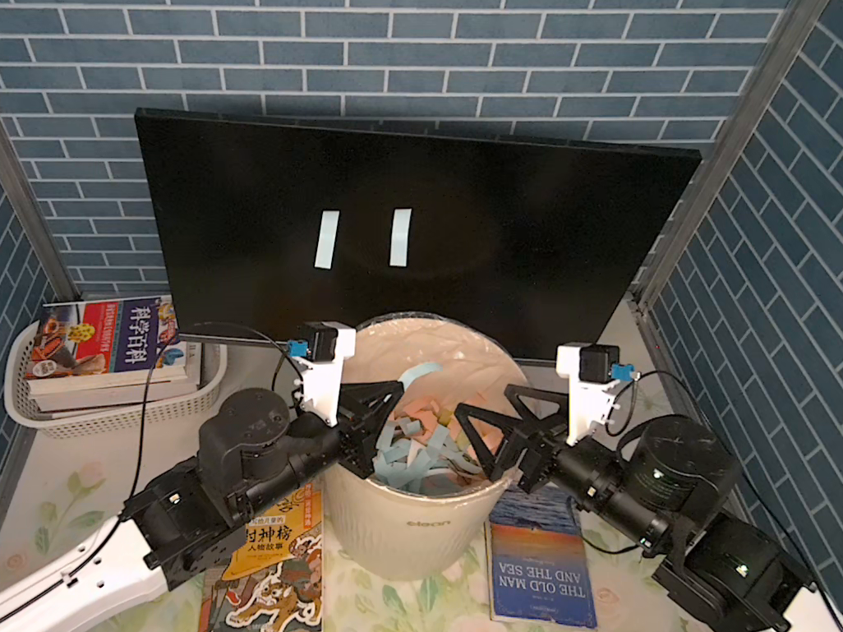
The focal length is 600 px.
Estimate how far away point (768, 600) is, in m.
0.458
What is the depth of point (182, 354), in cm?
98.0
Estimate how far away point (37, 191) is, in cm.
107.6
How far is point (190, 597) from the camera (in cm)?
85.1
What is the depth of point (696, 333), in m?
1.119
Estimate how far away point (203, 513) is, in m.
0.499
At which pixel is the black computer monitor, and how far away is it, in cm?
(336, 223), 73.4 cm
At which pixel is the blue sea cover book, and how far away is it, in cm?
(538, 571), 86.4 cm
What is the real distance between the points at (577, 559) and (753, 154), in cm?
69.9
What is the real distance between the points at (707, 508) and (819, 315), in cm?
55.6
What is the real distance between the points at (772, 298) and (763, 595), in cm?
62.5
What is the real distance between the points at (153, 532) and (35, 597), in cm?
9.1
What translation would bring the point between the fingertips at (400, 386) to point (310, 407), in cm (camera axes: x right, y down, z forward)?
-9.2, 1.7, -4.4
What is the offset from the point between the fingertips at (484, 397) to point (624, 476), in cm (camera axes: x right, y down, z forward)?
9.0, 5.7, -12.1
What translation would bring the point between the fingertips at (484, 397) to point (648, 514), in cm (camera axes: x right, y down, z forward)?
10.9, 8.9, -12.4
